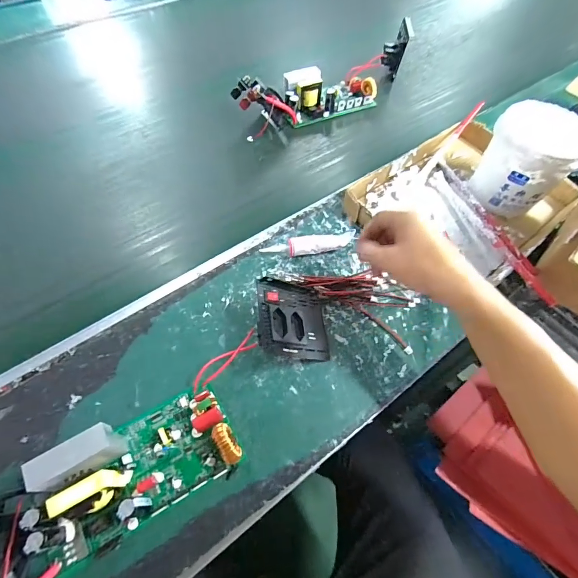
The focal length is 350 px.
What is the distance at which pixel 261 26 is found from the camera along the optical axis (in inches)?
48.22

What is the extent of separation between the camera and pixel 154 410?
0.38 metres

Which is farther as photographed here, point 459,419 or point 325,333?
point 459,419

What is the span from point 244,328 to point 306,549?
0.35 meters

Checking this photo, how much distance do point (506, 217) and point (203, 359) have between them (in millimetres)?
506

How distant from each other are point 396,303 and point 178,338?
28.1cm

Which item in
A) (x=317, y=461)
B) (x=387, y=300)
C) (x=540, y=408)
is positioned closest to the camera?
(x=540, y=408)

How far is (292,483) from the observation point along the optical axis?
1.171 feet

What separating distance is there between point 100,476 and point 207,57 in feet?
4.63

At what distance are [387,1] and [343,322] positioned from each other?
1155mm

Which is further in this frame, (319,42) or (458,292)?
(319,42)

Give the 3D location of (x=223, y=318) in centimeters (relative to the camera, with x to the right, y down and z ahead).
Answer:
(-8.3, 3.7, 44.7)

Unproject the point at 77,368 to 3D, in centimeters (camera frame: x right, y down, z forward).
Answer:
(-24.1, 9.1, 40.5)

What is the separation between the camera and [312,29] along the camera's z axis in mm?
1214

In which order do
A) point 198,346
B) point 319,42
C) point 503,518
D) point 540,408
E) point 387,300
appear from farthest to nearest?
point 319,42 → point 503,518 → point 387,300 → point 198,346 → point 540,408

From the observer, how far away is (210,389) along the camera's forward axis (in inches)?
15.59

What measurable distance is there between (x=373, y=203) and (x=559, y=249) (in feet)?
0.81

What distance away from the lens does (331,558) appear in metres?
0.50

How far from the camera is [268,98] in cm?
60.9

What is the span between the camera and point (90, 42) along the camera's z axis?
1.26 metres

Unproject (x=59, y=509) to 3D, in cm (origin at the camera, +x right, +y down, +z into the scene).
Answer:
(-19.0, 18.2, 29.4)

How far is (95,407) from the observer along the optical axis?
38.5 cm

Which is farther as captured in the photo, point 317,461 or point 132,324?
point 132,324
